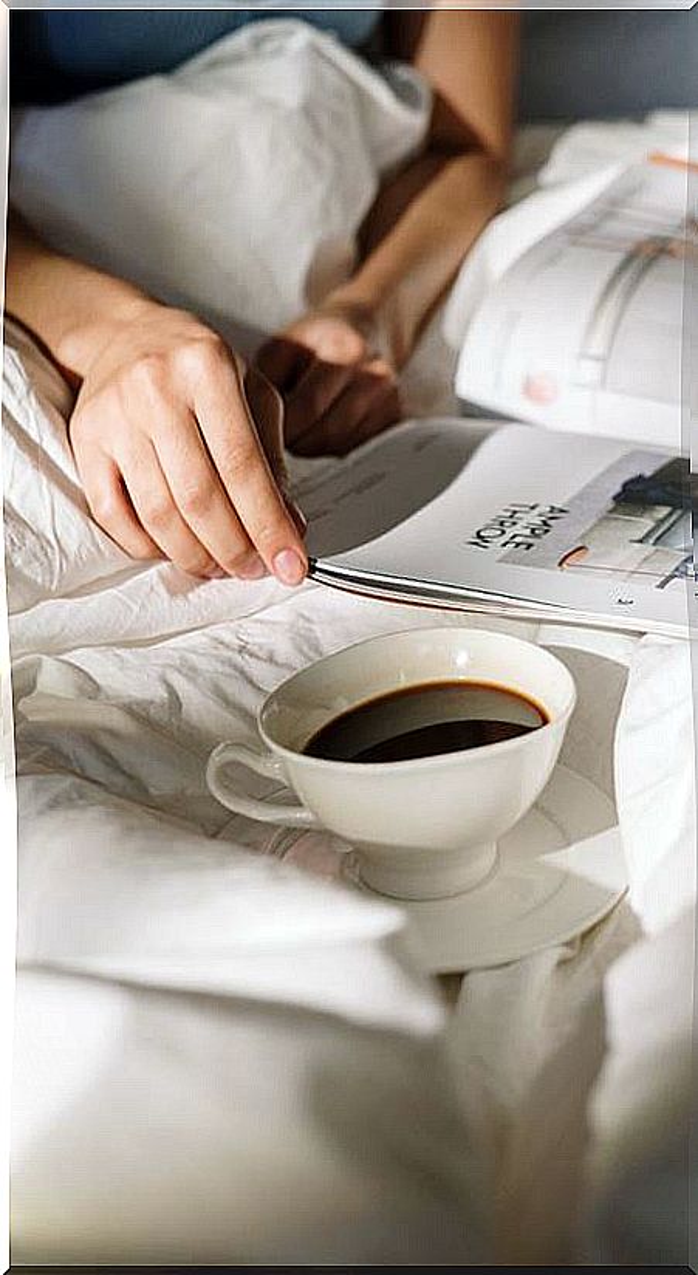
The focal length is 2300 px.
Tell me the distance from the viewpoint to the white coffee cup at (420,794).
roughly 71.8 cm
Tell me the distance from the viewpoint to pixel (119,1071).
roughly 66.5 cm
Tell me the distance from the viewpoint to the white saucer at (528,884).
roughly 73.3 cm
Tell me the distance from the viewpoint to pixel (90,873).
roughly 72.1 cm
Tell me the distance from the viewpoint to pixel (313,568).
roughly 88.2 cm
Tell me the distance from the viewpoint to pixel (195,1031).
roughly 66.7 cm
